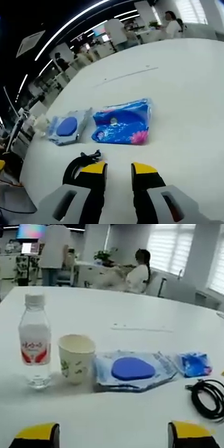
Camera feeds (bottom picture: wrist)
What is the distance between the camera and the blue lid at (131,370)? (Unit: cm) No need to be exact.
Approximately 39 cm
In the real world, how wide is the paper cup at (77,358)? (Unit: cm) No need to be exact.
Approximately 6 cm
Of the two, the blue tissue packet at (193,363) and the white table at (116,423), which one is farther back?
The blue tissue packet
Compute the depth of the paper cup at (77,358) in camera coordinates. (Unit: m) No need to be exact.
Approximately 0.29 m
